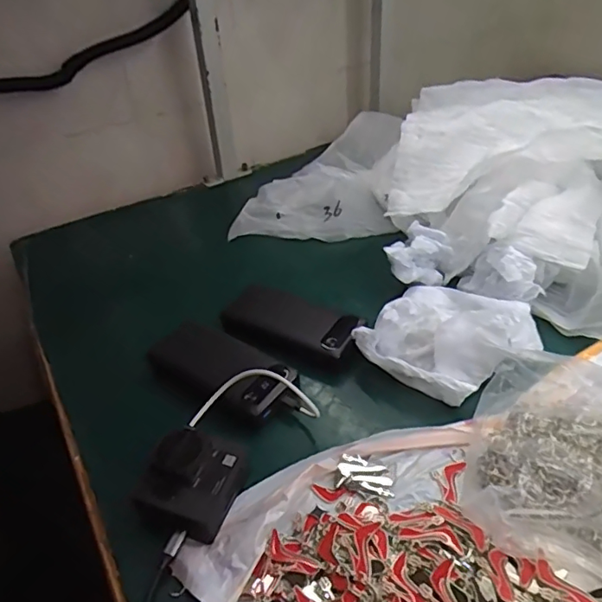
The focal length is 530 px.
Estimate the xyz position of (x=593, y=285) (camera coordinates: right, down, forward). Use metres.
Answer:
(0.313, -0.016, 0.570)

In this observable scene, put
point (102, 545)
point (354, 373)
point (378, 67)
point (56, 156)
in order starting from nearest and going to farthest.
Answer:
point (102, 545) < point (354, 373) < point (56, 156) < point (378, 67)

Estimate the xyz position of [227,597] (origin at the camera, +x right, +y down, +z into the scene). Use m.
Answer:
(-0.051, 0.206, 0.371)

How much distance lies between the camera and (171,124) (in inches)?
38.18

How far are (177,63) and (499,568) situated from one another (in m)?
0.856

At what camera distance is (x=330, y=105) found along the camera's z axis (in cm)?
110.4

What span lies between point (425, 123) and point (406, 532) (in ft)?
1.643

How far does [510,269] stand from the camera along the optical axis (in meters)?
0.543

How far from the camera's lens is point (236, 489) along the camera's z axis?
44.3 centimetres

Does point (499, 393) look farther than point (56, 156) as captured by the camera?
No

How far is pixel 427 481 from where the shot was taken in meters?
0.445

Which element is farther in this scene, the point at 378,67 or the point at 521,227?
the point at 378,67

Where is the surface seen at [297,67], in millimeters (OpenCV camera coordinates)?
(-6, -453, 1032)

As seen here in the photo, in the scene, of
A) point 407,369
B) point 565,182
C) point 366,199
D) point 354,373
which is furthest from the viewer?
point 366,199

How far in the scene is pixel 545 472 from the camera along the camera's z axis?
41.6 cm

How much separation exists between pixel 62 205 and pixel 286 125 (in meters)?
0.459

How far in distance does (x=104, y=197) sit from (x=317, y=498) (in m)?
0.764

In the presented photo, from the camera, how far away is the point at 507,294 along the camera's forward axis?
0.550 metres

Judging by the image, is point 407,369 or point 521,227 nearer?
point 407,369

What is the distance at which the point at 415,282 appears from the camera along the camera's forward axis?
0.612 meters

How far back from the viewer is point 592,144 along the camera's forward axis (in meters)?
0.539

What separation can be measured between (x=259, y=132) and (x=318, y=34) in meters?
0.214

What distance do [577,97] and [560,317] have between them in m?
0.337
